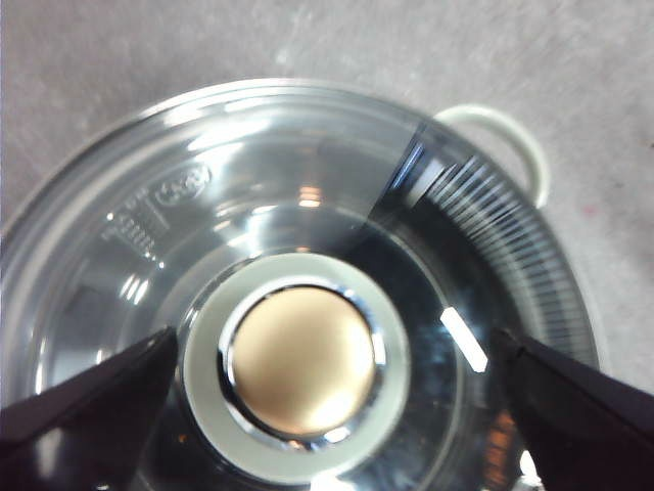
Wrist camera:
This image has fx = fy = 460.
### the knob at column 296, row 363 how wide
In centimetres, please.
4.1 cm

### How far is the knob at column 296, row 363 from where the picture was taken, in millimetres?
129 mm

